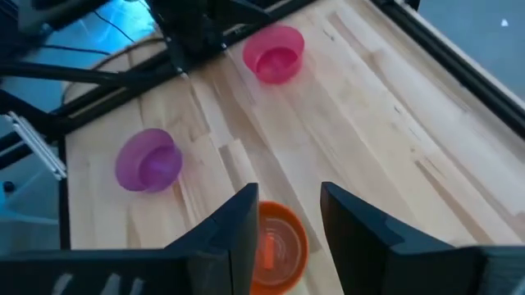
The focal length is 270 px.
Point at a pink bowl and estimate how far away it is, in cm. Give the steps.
Position in the image: (274, 47)
Edge pixels: (253, 71), (301, 34)
Size in the image = √((301 − 253)² + (71 − 34)²) = 61 px
True size ≈ 12.3 cm
Depth = focal length × true size ÷ size in the image = 270 × 12.3 ÷ 61 = 54.4 cm
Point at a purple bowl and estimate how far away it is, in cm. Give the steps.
Position in the image: (148, 165)
Edge pixels: (116, 160), (181, 160)
Size in the image = 181 − 116 = 65 px
True size ≈ 12.3 cm
Depth = focal length × true size ÷ size in the image = 270 × 12.3 ÷ 65 = 51.1 cm
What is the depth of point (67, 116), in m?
0.61
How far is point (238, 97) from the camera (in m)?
0.53
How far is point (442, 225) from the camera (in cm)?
35.1
